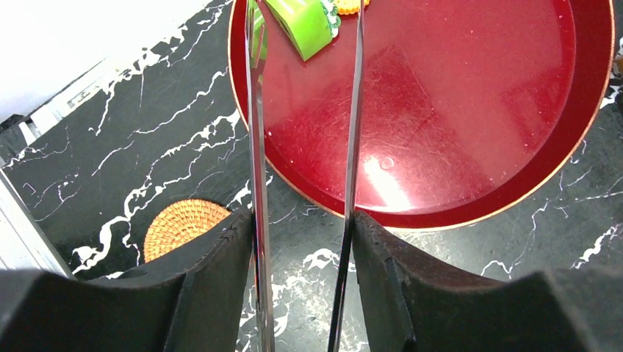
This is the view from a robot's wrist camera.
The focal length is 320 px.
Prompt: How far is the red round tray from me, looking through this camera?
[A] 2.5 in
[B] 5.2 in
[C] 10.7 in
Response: C

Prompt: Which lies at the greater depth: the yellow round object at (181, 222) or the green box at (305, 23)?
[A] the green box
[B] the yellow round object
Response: B

